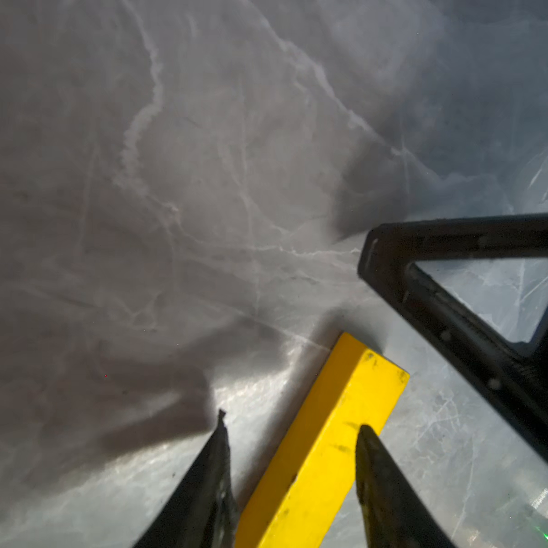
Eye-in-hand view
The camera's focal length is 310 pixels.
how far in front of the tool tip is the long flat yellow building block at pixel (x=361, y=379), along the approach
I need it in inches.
0.7
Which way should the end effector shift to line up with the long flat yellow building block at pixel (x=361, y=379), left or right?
right
